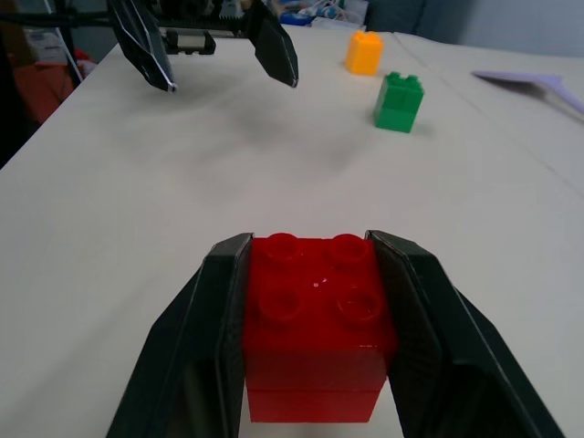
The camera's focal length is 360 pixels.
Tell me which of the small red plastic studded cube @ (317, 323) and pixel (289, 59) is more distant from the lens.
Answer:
Of the small red plastic studded cube @ (317, 323) and pixel (289, 59), the camera is farther from pixel (289, 59).
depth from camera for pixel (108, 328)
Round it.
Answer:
Seen from the camera, pixel (108, 328) lies at a depth of 14 cm.
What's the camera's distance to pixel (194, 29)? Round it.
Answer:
The picture puts pixel (194, 29) at a depth of 26 cm.
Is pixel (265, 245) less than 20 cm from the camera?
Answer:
Yes
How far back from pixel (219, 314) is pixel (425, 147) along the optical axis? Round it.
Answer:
Taking pixel (219, 314) as the reference, pixel (425, 147) is farther away by 24 cm.
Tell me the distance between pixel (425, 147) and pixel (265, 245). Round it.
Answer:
Pixel (425, 147) and pixel (265, 245) are 25 cm apart.
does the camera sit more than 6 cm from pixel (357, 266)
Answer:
Yes
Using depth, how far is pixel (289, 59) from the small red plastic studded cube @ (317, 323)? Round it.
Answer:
Measured point to point, pixel (289, 59) and the small red plastic studded cube @ (317, 323) are 21 cm apart.
